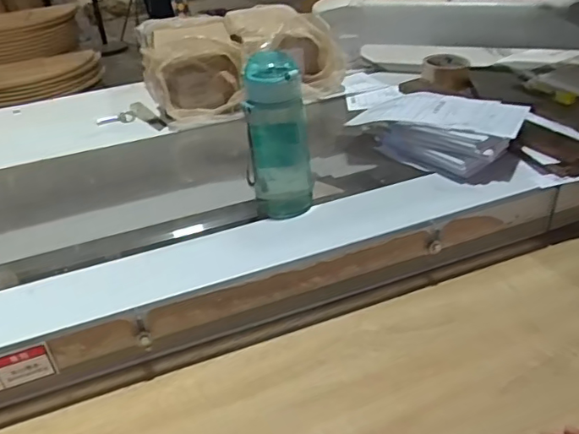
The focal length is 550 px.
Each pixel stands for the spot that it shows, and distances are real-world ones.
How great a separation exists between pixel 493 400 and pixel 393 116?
38.6 cm

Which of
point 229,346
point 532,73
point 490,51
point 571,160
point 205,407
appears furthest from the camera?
point 490,51

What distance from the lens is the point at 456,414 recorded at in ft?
1.885

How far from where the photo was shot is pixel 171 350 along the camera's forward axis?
2.070 feet

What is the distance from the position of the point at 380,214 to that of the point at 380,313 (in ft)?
0.416

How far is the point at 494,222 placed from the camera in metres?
0.755

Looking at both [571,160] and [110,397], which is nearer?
[110,397]

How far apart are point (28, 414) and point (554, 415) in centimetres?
56.0

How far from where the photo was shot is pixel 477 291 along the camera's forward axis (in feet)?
2.301

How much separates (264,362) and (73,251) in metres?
0.278

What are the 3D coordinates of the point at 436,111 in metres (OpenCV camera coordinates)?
(0.206, -0.147, 0.773)

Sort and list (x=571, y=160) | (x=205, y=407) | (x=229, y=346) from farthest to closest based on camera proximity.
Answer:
(x=571, y=160) → (x=229, y=346) → (x=205, y=407)

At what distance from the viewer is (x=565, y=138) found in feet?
2.618

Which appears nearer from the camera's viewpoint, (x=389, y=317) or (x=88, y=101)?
(x=389, y=317)

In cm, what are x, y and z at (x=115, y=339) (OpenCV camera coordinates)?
(-19.0, 13.4, 59.5)

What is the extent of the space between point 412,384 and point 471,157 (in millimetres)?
304

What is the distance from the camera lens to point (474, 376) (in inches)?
24.10

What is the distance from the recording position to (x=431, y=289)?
0.723 m

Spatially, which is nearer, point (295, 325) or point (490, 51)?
point (295, 325)

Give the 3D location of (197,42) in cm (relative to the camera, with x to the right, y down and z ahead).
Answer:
(-15.7, -29.8, 93.7)

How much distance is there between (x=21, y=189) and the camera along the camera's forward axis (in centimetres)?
84.7

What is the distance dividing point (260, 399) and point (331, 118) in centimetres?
59.4

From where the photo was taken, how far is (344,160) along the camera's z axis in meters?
1.055
